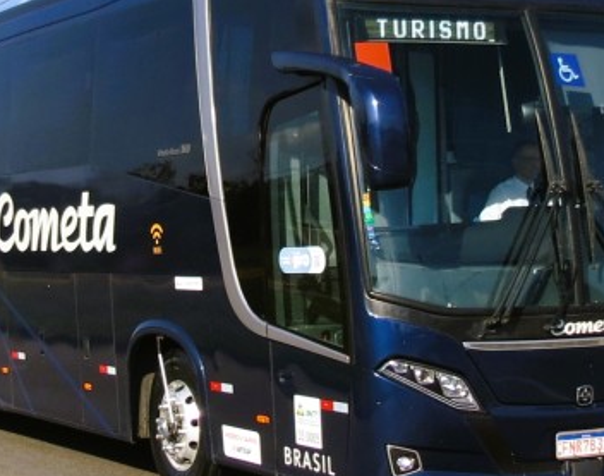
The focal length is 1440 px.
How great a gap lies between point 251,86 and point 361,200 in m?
1.32

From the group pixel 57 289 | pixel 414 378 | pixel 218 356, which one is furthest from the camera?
pixel 57 289

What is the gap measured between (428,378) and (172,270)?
99.1 inches

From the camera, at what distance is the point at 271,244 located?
838 centimetres

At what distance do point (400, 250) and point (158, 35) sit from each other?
2962mm

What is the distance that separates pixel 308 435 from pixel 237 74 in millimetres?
2236

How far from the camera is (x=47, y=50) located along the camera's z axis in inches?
456

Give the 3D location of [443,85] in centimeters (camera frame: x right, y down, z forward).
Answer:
(78, -84, 792)

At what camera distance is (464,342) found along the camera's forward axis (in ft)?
24.7

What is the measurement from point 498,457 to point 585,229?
1.34 meters

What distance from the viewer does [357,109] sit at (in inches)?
281

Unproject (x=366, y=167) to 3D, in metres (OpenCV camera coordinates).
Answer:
(0.34, -0.37, 7.63)

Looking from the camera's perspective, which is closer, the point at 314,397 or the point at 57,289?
the point at 314,397

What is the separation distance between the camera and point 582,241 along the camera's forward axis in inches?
310

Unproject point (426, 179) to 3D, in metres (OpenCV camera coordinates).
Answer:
(0.67, -0.31, 7.74)

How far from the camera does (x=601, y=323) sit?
7.85m

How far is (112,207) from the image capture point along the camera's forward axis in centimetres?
1032

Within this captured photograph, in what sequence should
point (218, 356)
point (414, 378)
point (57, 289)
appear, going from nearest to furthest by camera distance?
point (414, 378)
point (218, 356)
point (57, 289)

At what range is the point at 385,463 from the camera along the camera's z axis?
7559mm

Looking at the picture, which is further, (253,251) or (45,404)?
(45,404)

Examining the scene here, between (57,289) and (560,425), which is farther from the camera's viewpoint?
(57,289)

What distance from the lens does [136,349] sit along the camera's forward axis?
33.1ft

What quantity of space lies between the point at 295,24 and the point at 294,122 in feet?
1.82
